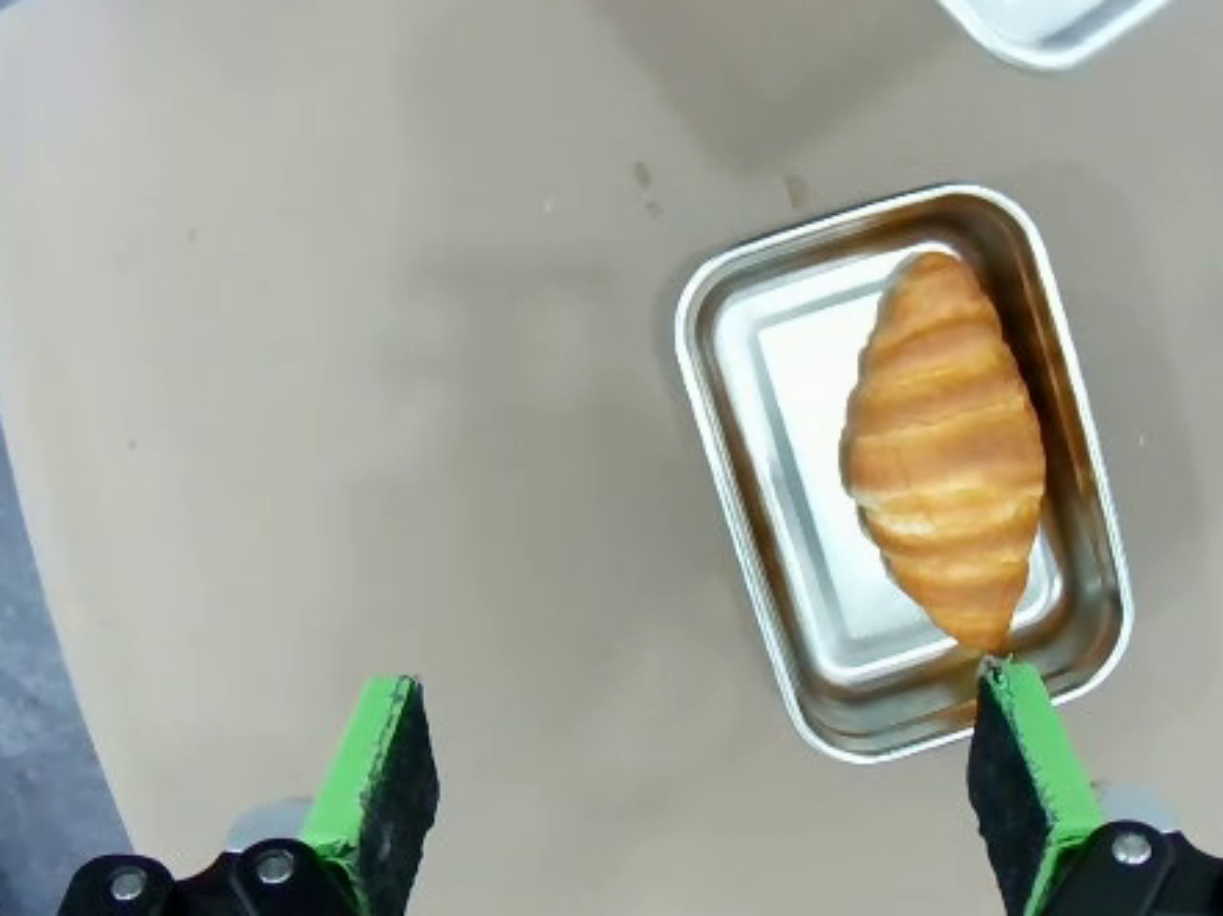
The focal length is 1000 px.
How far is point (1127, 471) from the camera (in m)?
0.371
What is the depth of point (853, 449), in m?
0.351
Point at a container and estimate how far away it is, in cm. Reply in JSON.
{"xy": [776, 316], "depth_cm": 36.8}
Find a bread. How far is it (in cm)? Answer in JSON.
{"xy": [942, 449], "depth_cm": 33.0}
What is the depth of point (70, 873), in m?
1.322
